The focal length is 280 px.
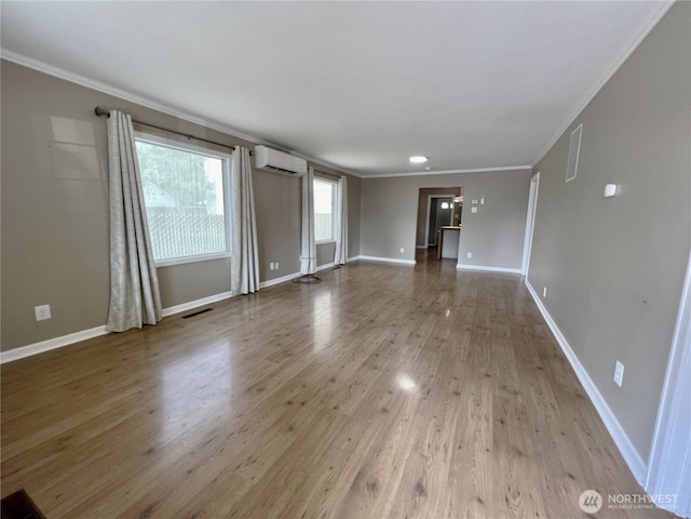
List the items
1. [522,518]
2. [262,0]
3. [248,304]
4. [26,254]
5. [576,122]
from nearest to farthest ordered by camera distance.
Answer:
[522,518] < [262,0] < [26,254] < [576,122] < [248,304]

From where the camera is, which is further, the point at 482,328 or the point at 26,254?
the point at 482,328

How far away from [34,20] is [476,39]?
2.68 metres

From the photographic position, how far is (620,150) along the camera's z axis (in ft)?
5.91

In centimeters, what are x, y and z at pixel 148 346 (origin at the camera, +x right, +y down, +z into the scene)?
(-179, 79, 257)

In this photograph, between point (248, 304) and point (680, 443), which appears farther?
point (248, 304)

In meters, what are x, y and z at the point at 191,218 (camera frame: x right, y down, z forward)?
(-1.93, -0.51, 3.55)

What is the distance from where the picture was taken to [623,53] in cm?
182

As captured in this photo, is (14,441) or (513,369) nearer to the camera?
(14,441)

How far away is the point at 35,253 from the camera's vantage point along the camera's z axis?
7.53 feet

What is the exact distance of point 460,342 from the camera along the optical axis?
2797mm

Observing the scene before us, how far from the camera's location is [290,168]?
4.67m

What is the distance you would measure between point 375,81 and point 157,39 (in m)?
1.54

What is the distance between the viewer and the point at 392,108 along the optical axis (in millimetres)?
2887

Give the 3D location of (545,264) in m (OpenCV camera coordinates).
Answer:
(2.57, 0.06, 3.65)

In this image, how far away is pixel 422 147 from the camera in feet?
14.6

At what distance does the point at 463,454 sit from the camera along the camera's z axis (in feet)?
4.79

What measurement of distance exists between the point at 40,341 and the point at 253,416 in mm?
2140

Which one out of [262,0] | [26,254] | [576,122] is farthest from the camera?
[576,122]

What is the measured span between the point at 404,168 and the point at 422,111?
3.49 metres

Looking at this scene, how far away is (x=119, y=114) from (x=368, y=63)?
7.58 feet

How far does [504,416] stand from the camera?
1.75 meters

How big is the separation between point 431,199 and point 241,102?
8669 mm
